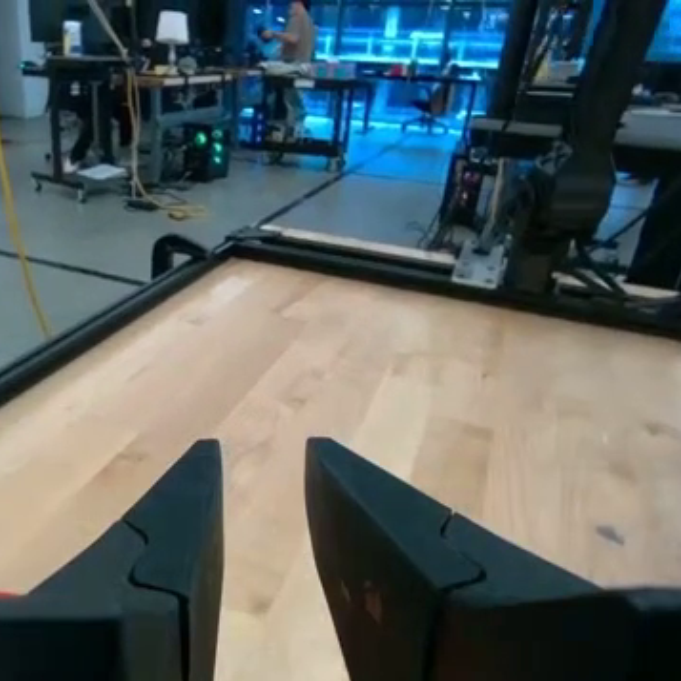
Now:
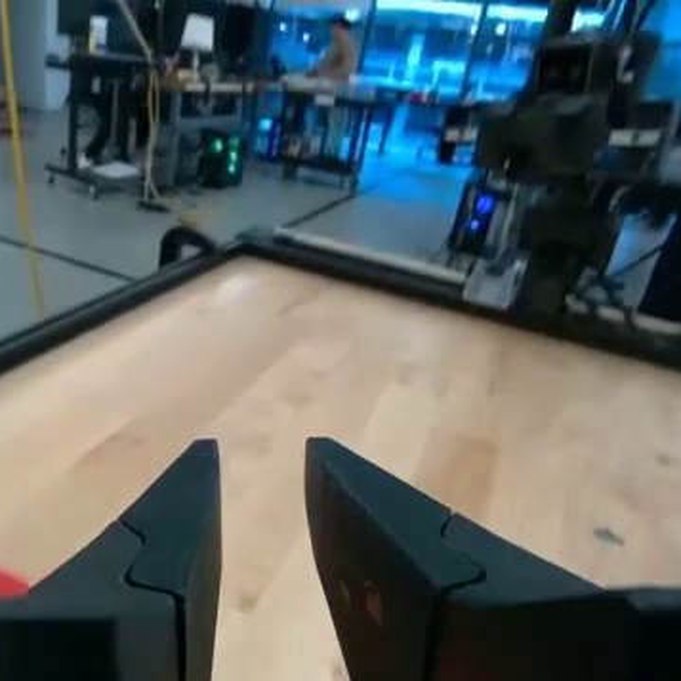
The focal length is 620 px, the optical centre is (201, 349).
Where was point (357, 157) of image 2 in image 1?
[342, 137]
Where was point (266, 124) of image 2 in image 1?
[247, 112]
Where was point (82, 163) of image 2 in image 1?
[68, 167]
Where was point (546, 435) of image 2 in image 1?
[539, 415]
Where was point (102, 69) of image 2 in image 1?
[79, 72]
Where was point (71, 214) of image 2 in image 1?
[61, 220]
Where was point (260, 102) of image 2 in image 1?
[240, 90]
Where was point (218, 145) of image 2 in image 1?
[201, 138]
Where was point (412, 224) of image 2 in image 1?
[402, 200]
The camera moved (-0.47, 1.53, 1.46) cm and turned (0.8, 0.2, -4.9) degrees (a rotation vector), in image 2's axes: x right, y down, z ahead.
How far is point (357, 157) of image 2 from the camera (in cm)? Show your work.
In image 1: (342, 137)
Lens distortion: small
With the camera's turn undone = (342, 137) rotated by (-0.8, -0.2, 4.9) degrees = (356, 159)
Disparity in y = 159 − 157 = 2 px, too small to triangulate
Depth ≈ 505.9 cm
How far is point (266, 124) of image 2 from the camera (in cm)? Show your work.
In image 1: (247, 112)
Lens distortion: small
With the camera's turn undone = (247, 112) rotated by (-0.8, -0.2, 4.9) degrees = (264, 127)
Disparity in y = 127 − 124 = 3 px, too small to triangulate
Depth ≈ 520.3 cm
